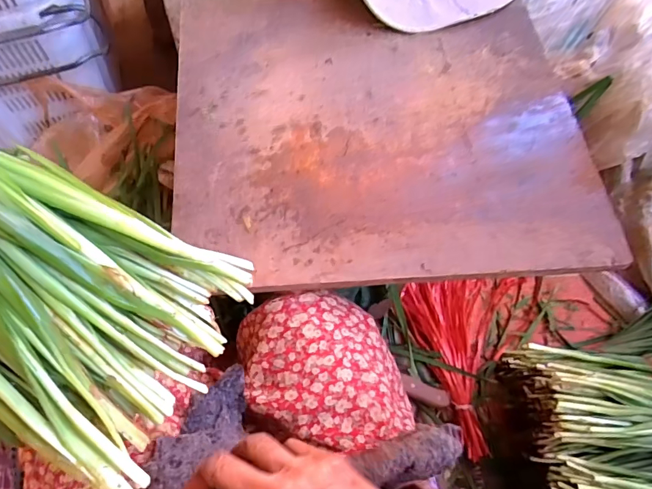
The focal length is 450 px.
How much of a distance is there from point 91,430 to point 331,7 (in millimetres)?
628

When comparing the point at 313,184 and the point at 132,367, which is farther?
the point at 313,184

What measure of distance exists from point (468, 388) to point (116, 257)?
676mm

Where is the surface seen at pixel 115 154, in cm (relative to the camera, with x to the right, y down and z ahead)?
(-38.3, -16.2, 79.7)

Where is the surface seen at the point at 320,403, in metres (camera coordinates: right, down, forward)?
(-0.006, 0.138, 0.378)

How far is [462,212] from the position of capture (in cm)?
49.6

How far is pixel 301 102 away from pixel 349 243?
0.200 metres

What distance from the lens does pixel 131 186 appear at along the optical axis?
78.2 centimetres

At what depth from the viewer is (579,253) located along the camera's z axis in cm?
49.0

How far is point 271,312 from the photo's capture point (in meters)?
0.433

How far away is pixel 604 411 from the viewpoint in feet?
1.878

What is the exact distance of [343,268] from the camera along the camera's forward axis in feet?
1.458

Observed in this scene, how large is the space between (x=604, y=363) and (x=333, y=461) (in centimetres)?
56.9

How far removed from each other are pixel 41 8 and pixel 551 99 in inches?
28.31

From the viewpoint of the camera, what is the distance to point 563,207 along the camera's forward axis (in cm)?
52.0

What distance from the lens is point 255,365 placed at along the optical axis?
0.417 m

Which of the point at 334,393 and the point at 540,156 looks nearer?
the point at 334,393

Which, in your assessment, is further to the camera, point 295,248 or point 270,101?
point 270,101

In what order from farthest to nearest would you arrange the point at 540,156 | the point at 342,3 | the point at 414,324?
the point at 414,324, the point at 342,3, the point at 540,156

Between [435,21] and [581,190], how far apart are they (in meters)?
0.285

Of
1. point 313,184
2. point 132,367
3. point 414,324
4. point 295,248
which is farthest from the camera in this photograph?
point 414,324

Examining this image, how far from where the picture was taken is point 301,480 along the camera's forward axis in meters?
0.229

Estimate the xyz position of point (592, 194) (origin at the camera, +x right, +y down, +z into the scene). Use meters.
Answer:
(0.276, -0.048, 0.535)
